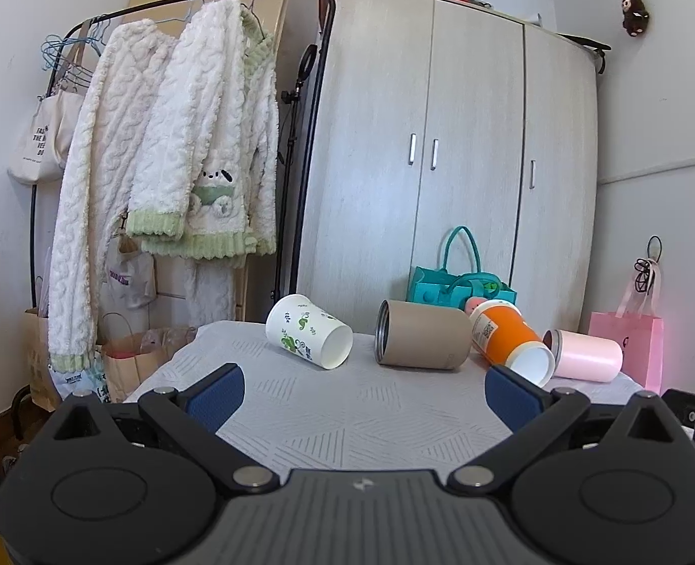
Input: Between point (x=265, y=73) and point (x=491, y=190), which is at greater depth?
Output: point (x=491, y=190)
Input: Between point (x=309, y=146) and point (x=292, y=83), which is at greater depth?
Output: point (x=292, y=83)
Input: Between point (x=329, y=293) and point (x=524, y=327), which is at greater depth?
Output: point (x=329, y=293)
Input: What's the camera's distance to point (x=525, y=372), in mm?
Output: 376 mm
Input: Straight-line distance, point (x=491, y=190) to point (x=329, y=293), in mm?
Output: 607 mm
Input: how far away is point (x=524, y=327) from point (x=265, y=73)
(Unit: mm)
Output: 939 mm
